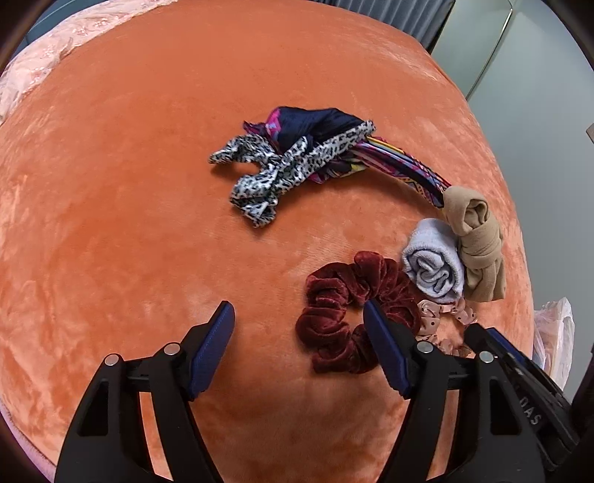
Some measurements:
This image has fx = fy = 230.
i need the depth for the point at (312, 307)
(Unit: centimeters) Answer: 13.5 cm
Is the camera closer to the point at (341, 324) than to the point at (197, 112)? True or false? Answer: true
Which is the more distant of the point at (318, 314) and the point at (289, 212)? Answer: the point at (289, 212)
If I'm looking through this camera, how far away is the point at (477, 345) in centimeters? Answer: 11.5 cm
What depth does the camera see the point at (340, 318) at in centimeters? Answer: 12.5 cm
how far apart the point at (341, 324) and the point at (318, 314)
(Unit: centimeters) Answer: 1.5 cm
